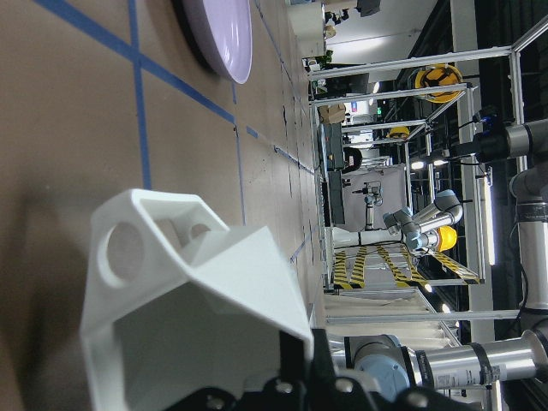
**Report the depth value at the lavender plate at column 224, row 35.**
438 millimetres

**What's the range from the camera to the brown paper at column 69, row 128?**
179 millimetres

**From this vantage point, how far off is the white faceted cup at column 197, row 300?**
170 millimetres

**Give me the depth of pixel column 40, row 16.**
165 millimetres

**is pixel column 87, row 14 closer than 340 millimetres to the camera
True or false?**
true

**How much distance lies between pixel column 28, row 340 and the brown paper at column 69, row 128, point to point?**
91 millimetres

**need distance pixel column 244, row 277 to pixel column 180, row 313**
39 millimetres

